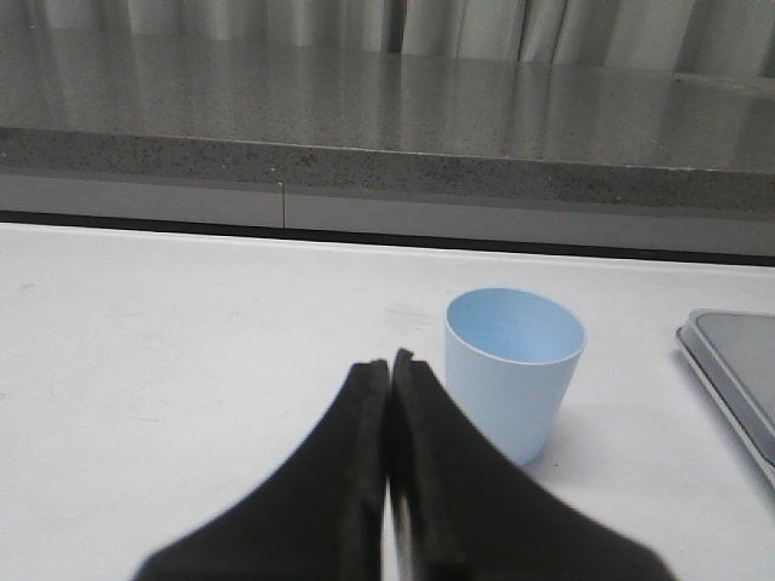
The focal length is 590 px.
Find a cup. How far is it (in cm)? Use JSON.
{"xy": [515, 344], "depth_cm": 36.7}
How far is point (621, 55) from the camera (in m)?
1.141
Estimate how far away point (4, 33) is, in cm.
100.4
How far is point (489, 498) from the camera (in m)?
0.069
